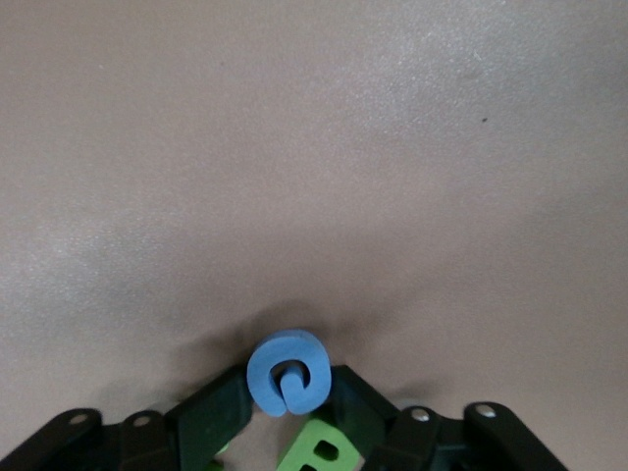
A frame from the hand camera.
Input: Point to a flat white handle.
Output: Not found.
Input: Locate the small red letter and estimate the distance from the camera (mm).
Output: Small red letter not found.
